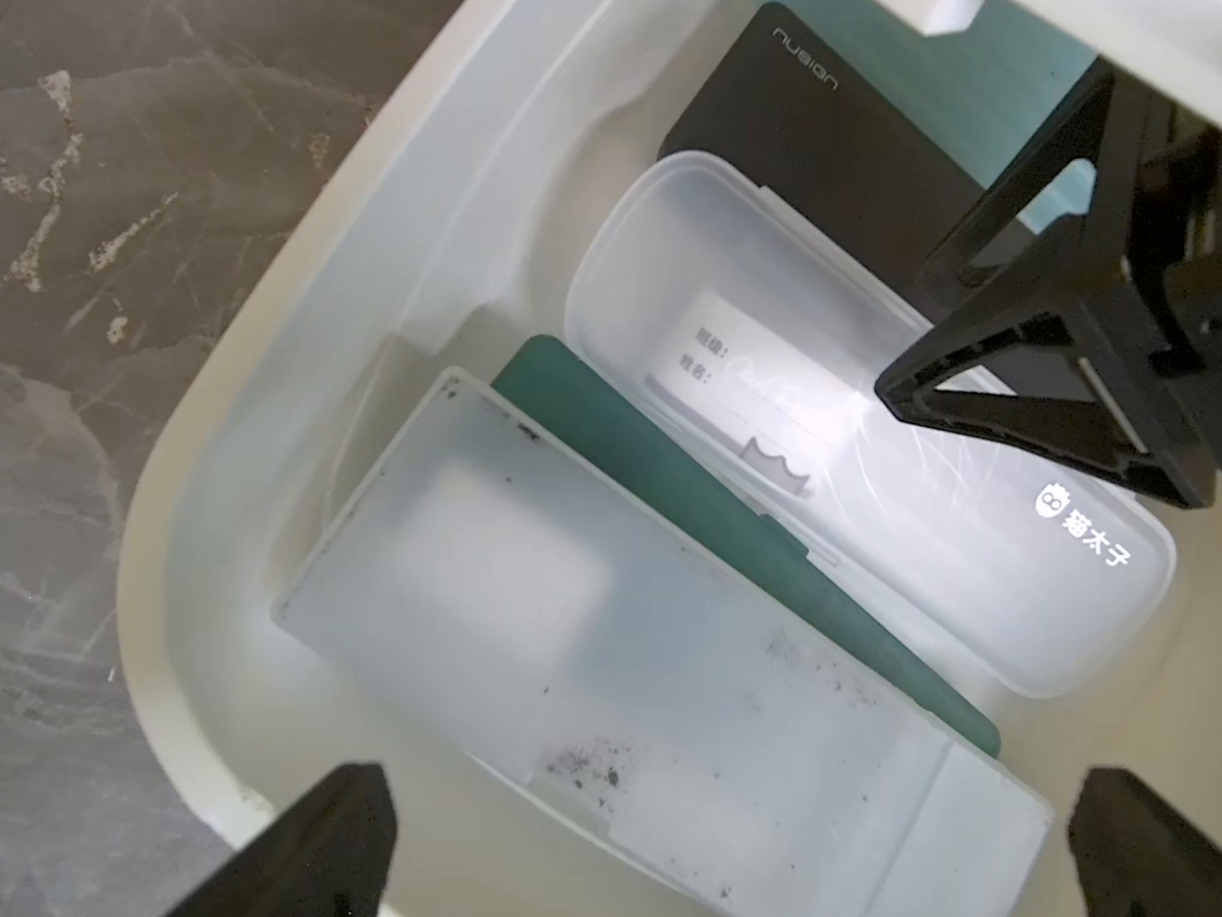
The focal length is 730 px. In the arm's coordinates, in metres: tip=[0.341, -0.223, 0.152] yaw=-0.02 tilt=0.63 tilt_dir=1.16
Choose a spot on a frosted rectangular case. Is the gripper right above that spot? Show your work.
Frosted rectangular case: pixel (630, 702)
Spot straight below the gripper: (621, 648)
Error right in the image ≈ 0.002 m
Error up in the image ≈ -0.013 m
Image right, in the arm's axes = (cos(yaw), sin(yaw)) = (cos(-0.02), sin(-0.02)) = (1.000, -0.020)
Image up, in the arm's axes = (-sin(yaw), cos(yaw)) = (0.020, 1.000)
Move = error right × image right + error up × image up = 0.002 × (1.000, -0.020) + (-0.013) × (0.020, 1.000) = (0.002, -0.013) m
Goal = tip + move = (0.341, -0.223) + (0.002, -0.013) = (0.343, -0.236) m
Length of the move = √(0.002² + (-0.013)²) = 0.013 m
Lined up (within 0.02 m)? 0.013 < 0.02, so yes
